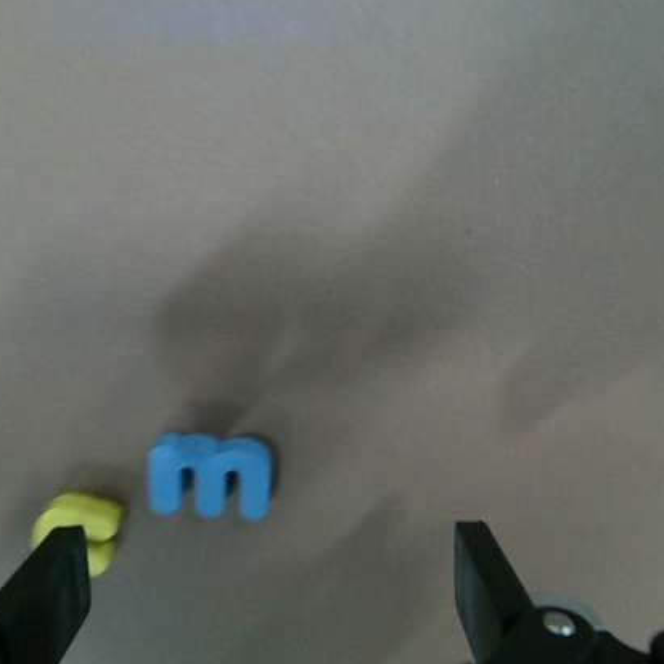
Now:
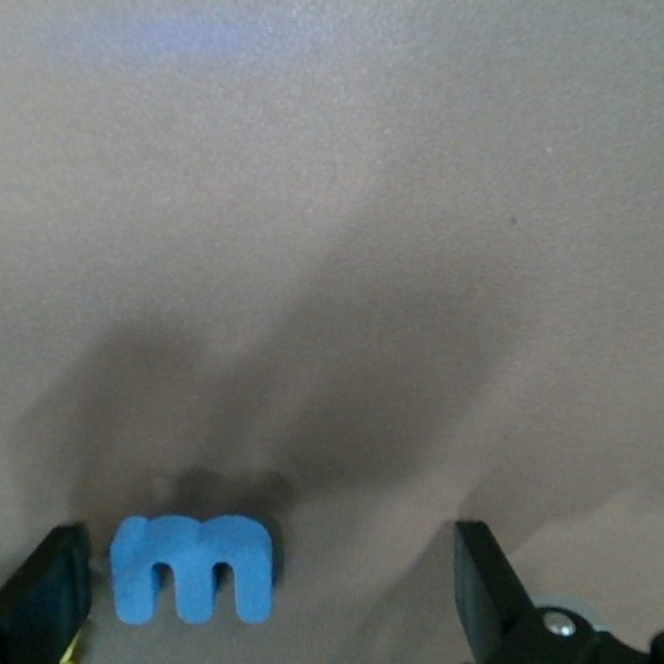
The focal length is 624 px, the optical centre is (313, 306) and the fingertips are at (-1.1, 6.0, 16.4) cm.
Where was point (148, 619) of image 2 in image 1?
[173, 511]
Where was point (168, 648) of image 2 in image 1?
[186, 537]
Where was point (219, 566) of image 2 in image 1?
[230, 474]
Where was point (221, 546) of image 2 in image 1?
[233, 458]
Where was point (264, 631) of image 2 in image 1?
[262, 528]
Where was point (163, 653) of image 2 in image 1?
[182, 541]
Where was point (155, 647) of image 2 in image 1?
[177, 535]
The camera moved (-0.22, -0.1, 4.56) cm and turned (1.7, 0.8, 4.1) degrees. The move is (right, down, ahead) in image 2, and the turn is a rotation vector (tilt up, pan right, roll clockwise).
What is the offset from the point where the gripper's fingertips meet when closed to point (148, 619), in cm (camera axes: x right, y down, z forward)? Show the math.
Same point in image 1: (173, 511)
Lens distortion: small
Corrected for the turn = (173, 511) rotated by (-1.7, -0.8, -4.1) degrees = (178, 542)
Parallax in y = 542 − 619 = -77 px
Pixels from centre = 542 − 306 = 236 px
Depth = (focal length × move down − pixels from centre × move ahead) ÷ parallax = (624 × (-0.1) − 236 × 4.56) ÷ (-77) = (-62.4 − 1076.16) ÷ (-77) = -1138.56 ÷ (-77) = 14.8 cm
Right of the camera = (x − centre x) × depth ÷ focal length = (148 − 313) × 14.8 ÷ 624 = -3.9 cm
Down from the camera = (y − centre y) × depth ÷ focal length = (619 − 306) × 14.8 ÷ 624 = 7.4 cm
Offset = (right, down, depth) − fingertips = (-3.9, 7.4, 14.8) − (-1.1, 6.0, 16.4) = (-2.8, 1.4, -1.6) cm
Would the fingertips close on that exact spot? maybe
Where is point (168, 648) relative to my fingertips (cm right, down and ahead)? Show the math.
Same point in image 1: (186, 537)
Lens distortion: small
Corrected for the turn = (186, 537) rotated by (-1.7, -0.8, -4.1) degrees = (193, 568)
Parallax in y = 568 − 648 = -80 px
Pixels from centre = 568 − 306 = 262 px
Depth = (focal length × move down − pixels from centre × move ahead) ÷ parallax = (624 × (-0.1) − 262 × 4.56) ÷ (-80) = (-62.4 − 1194.72) ÷ (-80) = -1257.12 ÷ (-80) = 15.7 cm
Right of the camera = (x − centre x) × depth ÷ focal length = (168 − 313) × 15.7 ÷ 624 = -3.6 cm
Down from the camera = (y − centre y) × depth ÷ focal length = (648 − 306) × 15.7 ÷ 624 = 8.6 cm
Offset = (right, down, depth) − fingertips = (-3.6, 8.6, 15.7) − (-1.1, 6.0, 16.4) = (-2.5, 2.6, -0.7) cm
Would the fingertips close on that exact spot? no
